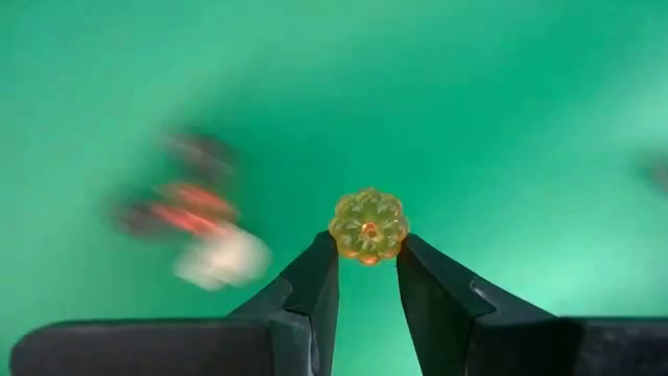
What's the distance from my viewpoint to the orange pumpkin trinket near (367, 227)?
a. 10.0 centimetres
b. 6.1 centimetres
a
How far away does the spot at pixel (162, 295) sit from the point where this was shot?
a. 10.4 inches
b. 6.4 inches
b
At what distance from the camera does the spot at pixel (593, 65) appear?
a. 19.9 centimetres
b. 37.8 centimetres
a
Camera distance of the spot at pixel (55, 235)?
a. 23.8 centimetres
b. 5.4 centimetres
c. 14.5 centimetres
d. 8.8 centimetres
c
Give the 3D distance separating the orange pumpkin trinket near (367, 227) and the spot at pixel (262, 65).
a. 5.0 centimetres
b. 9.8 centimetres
b
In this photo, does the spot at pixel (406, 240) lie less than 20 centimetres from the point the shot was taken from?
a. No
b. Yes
b
